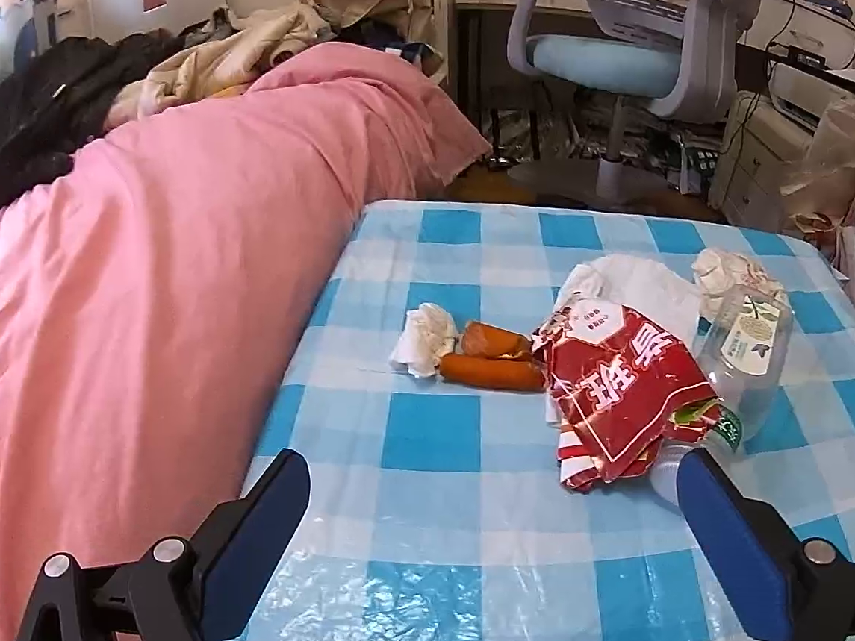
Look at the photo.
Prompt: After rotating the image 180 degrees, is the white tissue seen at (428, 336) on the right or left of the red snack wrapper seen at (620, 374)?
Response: right

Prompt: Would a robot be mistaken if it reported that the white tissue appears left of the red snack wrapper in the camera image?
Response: no

